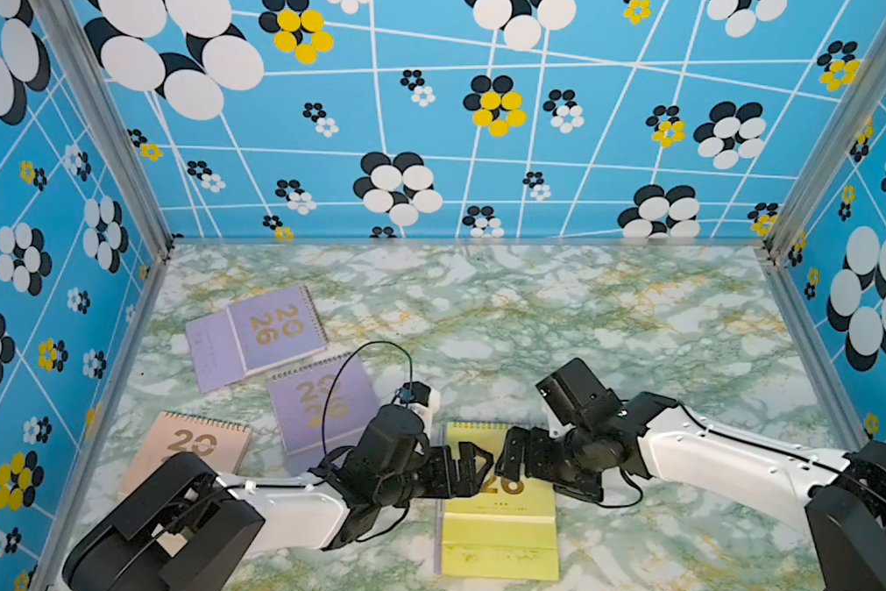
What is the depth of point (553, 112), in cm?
105.8
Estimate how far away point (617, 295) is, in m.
1.149
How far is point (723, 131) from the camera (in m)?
1.090
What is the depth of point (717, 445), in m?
0.570
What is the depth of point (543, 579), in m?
0.837
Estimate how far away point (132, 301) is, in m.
1.179
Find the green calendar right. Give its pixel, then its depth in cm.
(508, 529), 87.1 cm
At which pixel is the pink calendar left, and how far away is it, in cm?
(221, 444), 95.8 cm
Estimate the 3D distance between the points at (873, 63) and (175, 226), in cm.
120.4
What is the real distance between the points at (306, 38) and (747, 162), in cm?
77.7
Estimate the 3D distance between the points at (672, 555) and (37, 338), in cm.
91.8
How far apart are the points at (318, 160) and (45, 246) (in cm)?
44.6
